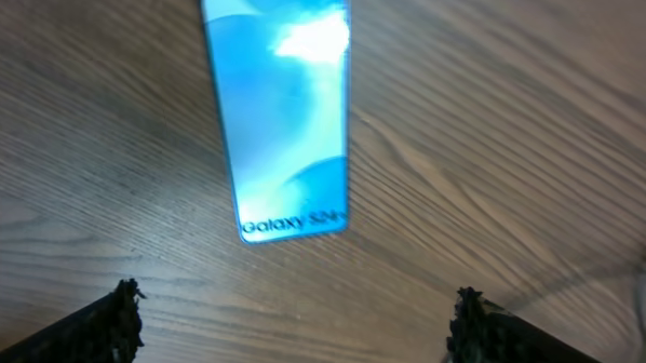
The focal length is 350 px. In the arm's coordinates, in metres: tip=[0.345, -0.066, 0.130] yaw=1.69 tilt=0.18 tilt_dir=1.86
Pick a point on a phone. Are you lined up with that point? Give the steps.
Phone: pixel (278, 110)
Where the gripper would land: (262, 152)
Gap right in the picture ≈ 0.010 m
Gap up in the picture ≈ 0.025 m
Picture right, in the arm's axes = (cos(yaw), sin(yaw)) = (cos(1.69), sin(1.69)) = (-0.119, 0.993)
Picture up, in the arm's axes = (-sin(yaw), cos(yaw)) = (-0.993, -0.119)
Move = gap right × picture right + gap up × picture up = 0.010 × (-0.119, 0.993) + 0.025 × (-0.993, -0.119) = (-0.026, 0.007) m
New position = tip + move = (0.345, -0.066) + (-0.026, 0.007) = (0.319, -0.059) m
Length of the move = √((-0.026)² + 0.007²) = 0.027 m
Lined up (within 0.02 m)? 0.027 ≥ 0.02, so no
